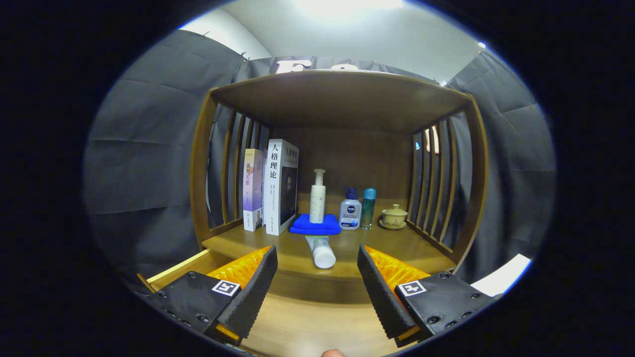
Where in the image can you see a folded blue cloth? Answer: (315, 225)
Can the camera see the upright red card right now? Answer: no
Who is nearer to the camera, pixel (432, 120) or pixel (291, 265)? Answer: pixel (291, 265)
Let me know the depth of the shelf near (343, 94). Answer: 297 millimeters
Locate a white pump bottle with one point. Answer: (317, 198)
